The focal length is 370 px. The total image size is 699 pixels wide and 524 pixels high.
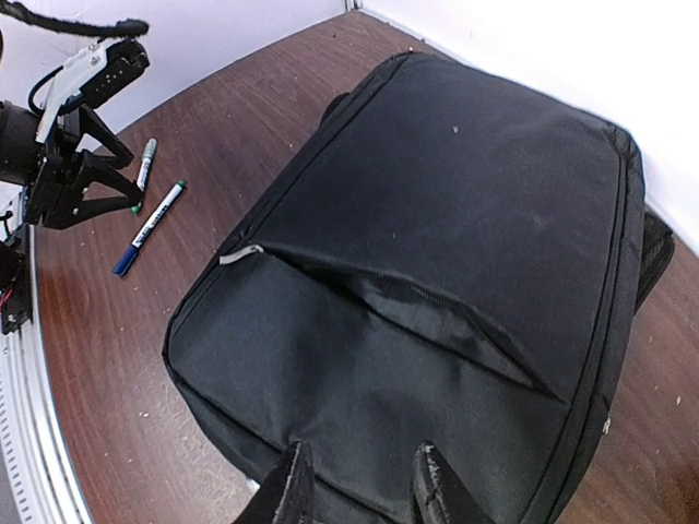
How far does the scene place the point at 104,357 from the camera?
0.332 m

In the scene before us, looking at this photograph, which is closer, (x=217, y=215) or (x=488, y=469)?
(x=488, y=469)

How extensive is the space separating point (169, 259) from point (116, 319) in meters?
0.094

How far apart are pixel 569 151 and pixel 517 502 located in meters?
0.258

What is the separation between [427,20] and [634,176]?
0.434m

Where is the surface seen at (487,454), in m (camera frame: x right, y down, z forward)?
(0.074, 0.109, 0.178)

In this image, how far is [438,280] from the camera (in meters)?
0.197

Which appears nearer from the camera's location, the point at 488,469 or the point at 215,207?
the point at 488,469

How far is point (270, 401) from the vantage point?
0.216m

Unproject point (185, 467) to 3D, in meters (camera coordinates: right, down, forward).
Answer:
(-0.152, 0.187, 0.273)

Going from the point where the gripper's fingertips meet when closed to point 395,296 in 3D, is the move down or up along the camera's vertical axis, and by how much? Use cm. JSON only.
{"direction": "up", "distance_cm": 3.2}

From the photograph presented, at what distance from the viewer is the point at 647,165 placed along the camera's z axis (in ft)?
1.113

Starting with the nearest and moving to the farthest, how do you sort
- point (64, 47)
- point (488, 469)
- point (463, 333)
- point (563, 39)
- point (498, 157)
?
point (488, 469) → point (463, 333) → point (498, 157) → point (563, 39) → point (64, 47)

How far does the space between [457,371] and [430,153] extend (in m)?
0.150

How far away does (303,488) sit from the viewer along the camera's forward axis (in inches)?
3.24

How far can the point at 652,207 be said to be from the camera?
1.115 feet

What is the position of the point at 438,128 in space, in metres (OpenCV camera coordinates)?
(0.065, -0.102, 0.270)

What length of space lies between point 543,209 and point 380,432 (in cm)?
17.8

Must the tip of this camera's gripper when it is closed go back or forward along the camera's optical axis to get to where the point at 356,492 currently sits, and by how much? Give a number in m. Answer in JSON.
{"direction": "forward", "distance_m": 0.094}

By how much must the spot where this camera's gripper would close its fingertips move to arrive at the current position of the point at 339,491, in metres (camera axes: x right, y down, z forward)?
(-0.011, 0.082, 0.097)

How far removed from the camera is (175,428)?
0.291 meters

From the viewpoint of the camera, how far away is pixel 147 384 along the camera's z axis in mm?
313

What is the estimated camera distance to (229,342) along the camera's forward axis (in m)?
0.228

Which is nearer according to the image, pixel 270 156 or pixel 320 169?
pixel 320 169

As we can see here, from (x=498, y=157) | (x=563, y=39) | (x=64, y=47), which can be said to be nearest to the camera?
(x=498, y=157)

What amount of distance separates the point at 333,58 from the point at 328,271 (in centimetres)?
43.6

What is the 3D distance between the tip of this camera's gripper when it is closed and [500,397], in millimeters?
128
